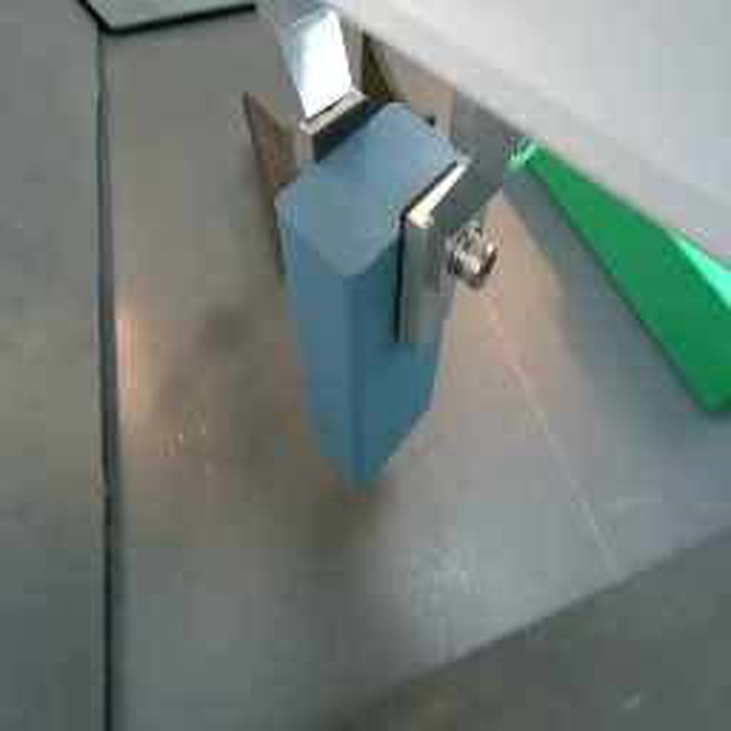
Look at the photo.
Quick one: depth of the spot at column 361, row 121? (Unit: centimeters) Answer: 14.6 cm
From this vantage point, how far off is the spot at column 35, row 361? (Unit: centimeters) Answer: 24.2 cm
How far does the spot at column 695, row 346 lie from the point of view of this shot? (Unit: centimeters) Answer: 27.0 cm
Does the spot at column 672, row 355 appear deeper in the image than the spot at column 104, row 689? True or false? Answer: true
What's the distance to the spot at column 238, row 395 from the camera position? (Unit: centimeters) Answer: 27.4 cm
